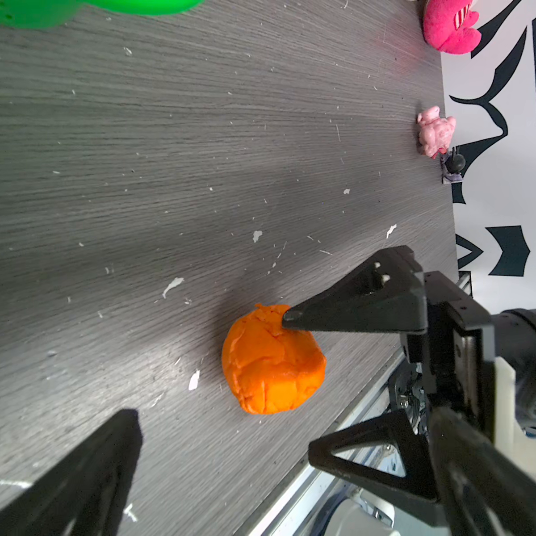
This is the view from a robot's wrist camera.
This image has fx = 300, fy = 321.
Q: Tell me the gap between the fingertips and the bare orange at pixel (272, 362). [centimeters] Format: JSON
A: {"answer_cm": 7.5}
